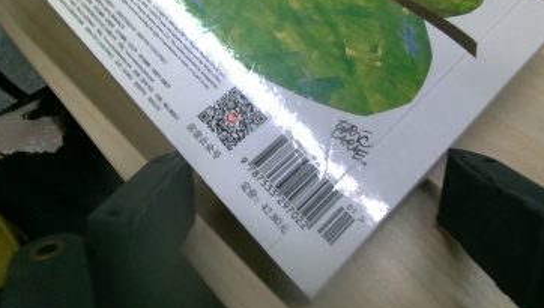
Q: How far is pixel column 157, row 69 from me, looking through this camera?
A: Seen from the camera, pixel column 157, row 69 lies at a depth of 104 mm.
Q: please estimate depth for the book at column 308, row 102
A: From where the picture was taken, the book at column 308, row 102 is about 99 mm away.
